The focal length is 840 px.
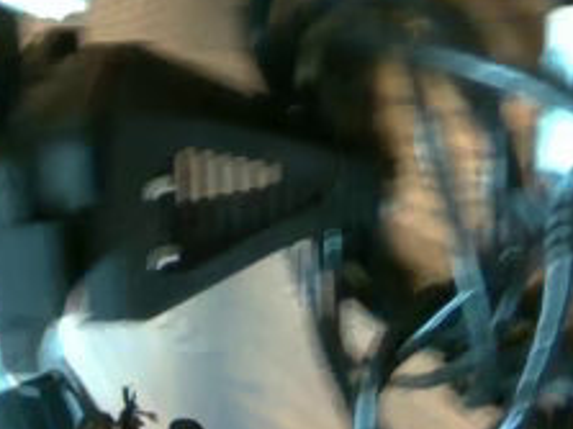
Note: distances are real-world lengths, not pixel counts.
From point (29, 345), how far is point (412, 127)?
11.0cm

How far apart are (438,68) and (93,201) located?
0.09 m

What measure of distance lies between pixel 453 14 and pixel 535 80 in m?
0.03

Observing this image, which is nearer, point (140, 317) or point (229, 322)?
point (140, 317)

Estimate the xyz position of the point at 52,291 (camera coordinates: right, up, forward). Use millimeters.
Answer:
(-57, -19, 200)

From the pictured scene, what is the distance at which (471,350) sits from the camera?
0.21 m

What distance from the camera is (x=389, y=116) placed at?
0.743 feet

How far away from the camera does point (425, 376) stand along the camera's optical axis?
235mm

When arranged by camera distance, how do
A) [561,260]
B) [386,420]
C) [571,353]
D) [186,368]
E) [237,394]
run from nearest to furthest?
[561,260] → [571,353] → [386,420] → [237,394] → [186,368]

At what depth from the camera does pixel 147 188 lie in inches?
8.32

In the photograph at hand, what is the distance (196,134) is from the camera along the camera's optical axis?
211 millimetres

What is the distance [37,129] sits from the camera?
18.9 centimetres

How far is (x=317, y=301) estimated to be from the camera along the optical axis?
267 millimetres

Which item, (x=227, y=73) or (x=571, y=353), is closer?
(x=571, y=353)

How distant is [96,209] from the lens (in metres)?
0.20

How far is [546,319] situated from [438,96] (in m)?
0.06

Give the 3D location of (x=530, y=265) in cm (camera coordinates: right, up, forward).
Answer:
(5.2, -1.1, 19.2)

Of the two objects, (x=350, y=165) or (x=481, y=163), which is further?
(x=350, y=165)

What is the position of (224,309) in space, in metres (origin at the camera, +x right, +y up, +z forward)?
(-0.029, -0.043, 0.382)

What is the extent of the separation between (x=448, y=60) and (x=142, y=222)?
86 mm

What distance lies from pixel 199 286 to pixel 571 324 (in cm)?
9.3

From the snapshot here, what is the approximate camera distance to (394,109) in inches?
8.80

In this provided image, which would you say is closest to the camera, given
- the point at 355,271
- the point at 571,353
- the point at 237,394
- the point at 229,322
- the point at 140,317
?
the point at 571,353
